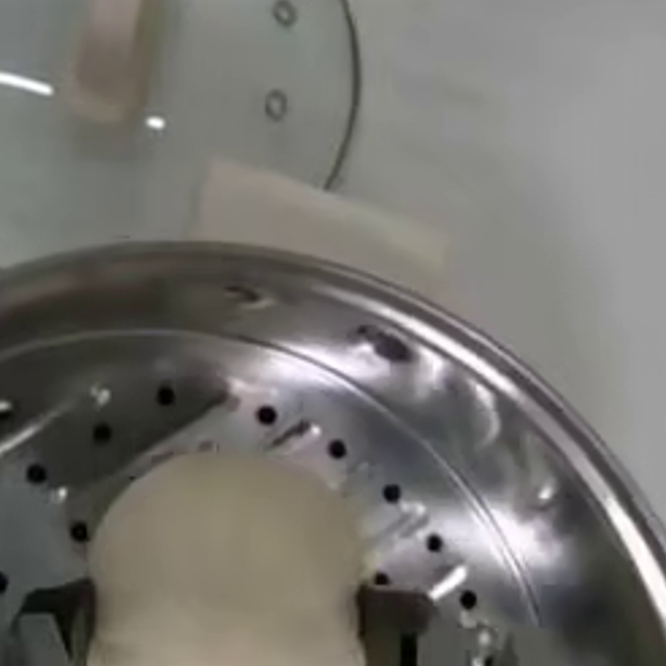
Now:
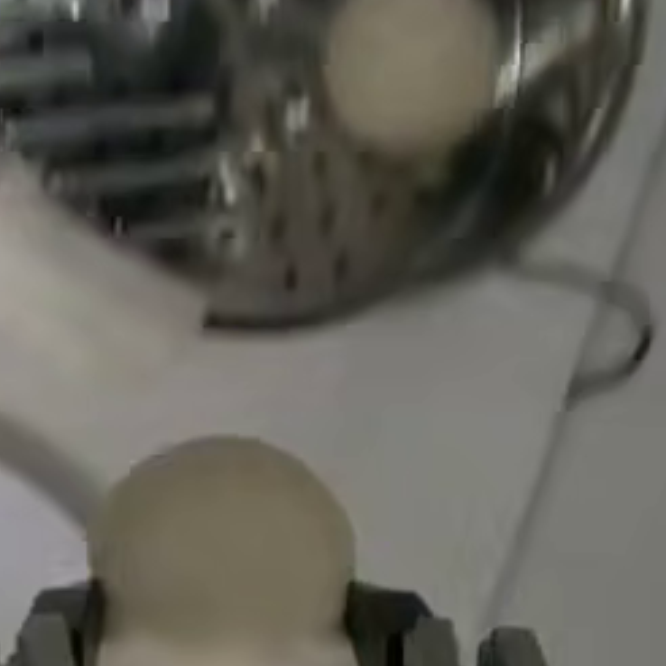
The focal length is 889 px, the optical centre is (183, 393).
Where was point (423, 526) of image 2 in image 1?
out of view
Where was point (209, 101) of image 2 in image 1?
out of view
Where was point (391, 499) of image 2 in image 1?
out of view
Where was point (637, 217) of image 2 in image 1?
out of view
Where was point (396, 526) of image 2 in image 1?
out of view
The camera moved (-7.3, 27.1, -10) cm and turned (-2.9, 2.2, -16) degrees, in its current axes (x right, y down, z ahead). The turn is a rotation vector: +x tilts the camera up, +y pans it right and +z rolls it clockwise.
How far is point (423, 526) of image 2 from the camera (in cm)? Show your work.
Same point in image 1: out of view, so can't triangulate
Depth by eye: about 55.2 cm
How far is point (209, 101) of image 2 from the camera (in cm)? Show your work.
Same point in image 1: out of view, so can't triangulate
Depth by eye: about 37.4 cm
